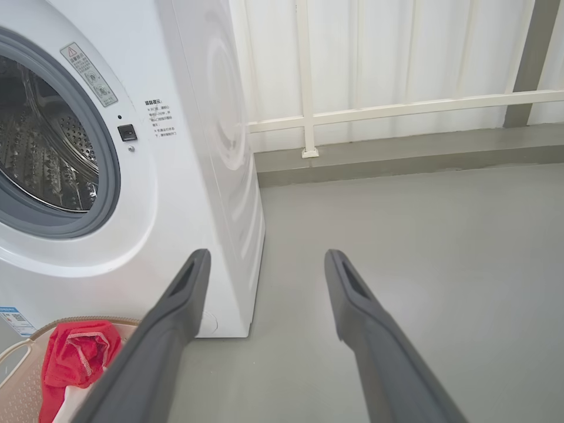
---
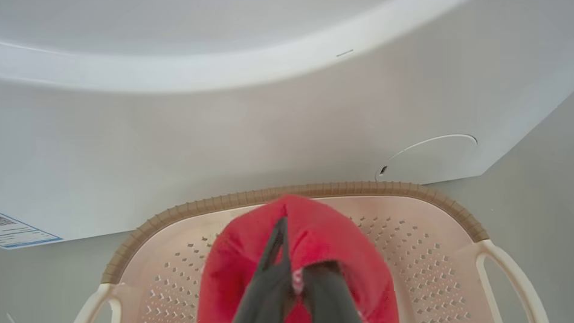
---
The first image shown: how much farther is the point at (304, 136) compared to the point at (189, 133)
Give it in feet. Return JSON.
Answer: {"value_ft": 4}
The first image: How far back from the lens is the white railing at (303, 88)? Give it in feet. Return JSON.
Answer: {"value_ft": 4}
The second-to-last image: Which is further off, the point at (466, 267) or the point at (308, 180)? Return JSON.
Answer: {"value": "point at (308, 180)"}
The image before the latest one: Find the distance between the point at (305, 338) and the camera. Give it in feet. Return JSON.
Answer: {"value_ft": 2}
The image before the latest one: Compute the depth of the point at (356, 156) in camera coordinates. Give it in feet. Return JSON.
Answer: {"value_ft": 4}
